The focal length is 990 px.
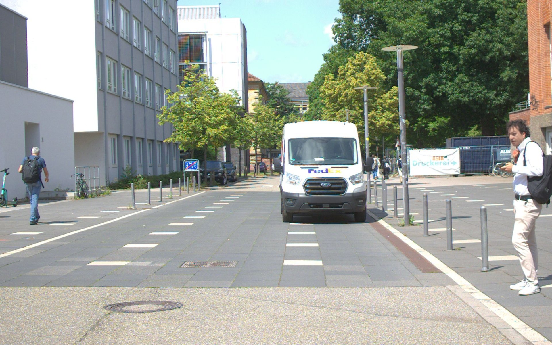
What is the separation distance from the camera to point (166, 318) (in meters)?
9.28

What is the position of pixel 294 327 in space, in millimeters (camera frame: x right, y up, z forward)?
(178, -1392, 8742)

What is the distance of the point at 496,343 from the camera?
7.90m

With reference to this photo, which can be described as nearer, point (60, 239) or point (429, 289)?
point (429, 289)

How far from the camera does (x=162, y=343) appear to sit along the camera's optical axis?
804cm

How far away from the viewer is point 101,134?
5347 centimetres

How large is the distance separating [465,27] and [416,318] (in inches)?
2436

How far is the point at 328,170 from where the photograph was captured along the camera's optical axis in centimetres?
2273

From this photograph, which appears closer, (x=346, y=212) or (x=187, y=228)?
(x=187, y=228)

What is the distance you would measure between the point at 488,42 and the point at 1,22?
126ft

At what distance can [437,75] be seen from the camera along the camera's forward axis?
69624mm

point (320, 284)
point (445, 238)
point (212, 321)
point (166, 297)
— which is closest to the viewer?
point (212, 321)

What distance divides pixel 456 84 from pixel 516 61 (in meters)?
4.40

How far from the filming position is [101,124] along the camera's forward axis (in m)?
51.8

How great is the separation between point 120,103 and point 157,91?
1483 cm

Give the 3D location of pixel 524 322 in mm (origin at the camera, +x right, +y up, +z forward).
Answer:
(2228, -1361, 8781)

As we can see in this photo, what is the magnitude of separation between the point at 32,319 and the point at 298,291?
316 cm

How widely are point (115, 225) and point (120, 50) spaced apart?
35.6 metres

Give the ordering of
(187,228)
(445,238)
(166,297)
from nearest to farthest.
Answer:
1. (166,297)
2. (445,238)
3. (187,228)

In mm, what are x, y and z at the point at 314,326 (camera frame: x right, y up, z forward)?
(361, -1393, 8762)

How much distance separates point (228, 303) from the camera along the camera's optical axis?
10.2 m

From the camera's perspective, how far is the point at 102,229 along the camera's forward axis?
2084cm

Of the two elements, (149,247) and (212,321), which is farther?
(149,247)
